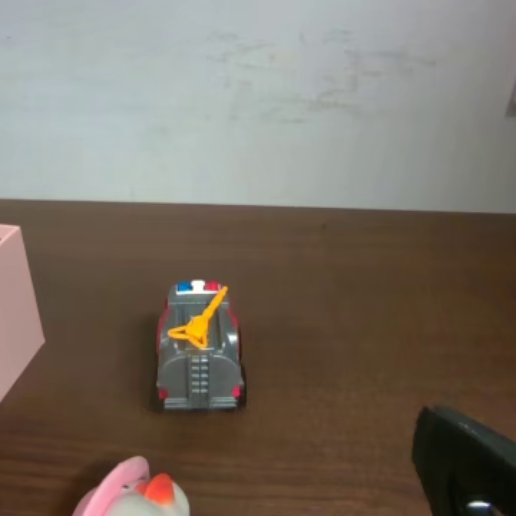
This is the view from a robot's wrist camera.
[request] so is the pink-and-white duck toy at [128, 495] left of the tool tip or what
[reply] Yes.
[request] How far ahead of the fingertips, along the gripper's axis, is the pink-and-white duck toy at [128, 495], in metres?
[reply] 0.081
